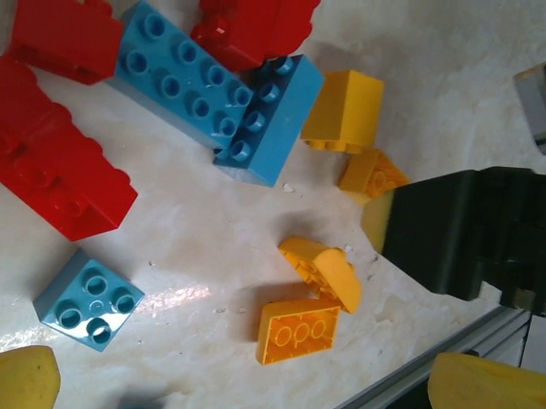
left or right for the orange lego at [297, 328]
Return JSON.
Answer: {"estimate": "right"}
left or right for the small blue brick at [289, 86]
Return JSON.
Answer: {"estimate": "right"}
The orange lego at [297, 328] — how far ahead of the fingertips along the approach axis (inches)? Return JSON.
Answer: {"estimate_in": 4.6}
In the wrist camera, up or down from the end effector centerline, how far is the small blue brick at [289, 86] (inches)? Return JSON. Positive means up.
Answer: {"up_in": 2.2}
